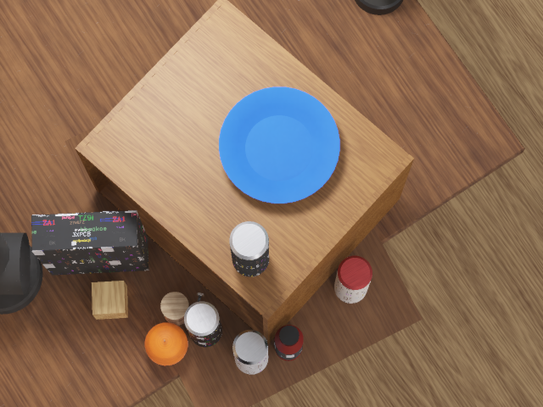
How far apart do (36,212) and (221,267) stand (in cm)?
42.8

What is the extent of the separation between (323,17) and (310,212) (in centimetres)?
47.2

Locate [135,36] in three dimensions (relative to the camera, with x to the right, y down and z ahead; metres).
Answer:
(-0.228, -0.281, 2.403)

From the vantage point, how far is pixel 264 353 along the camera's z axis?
214.5cm

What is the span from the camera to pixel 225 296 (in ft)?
7.515

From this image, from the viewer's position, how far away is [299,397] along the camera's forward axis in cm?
312.6

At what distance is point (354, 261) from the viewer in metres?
2.176

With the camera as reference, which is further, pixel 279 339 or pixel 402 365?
pixel 402 365

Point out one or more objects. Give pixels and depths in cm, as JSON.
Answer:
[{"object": "plate", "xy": [279, 145], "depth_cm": 208.9}, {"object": "bottle", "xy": [288, 342], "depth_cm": 214.8}]

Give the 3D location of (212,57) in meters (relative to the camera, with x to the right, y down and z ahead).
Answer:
(-0.087, -0.217, 2.124)

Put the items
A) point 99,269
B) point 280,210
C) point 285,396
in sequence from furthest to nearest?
point 285,396, point 99,269, point 280,210

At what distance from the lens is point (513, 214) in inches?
126.73

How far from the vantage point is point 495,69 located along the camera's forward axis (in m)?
3.297

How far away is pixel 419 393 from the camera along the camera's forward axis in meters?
3.127

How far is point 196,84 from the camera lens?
2.115m

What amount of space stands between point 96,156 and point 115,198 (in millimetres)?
246

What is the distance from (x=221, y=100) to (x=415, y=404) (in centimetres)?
123.3

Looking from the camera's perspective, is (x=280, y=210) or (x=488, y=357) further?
(x=488, y=357)
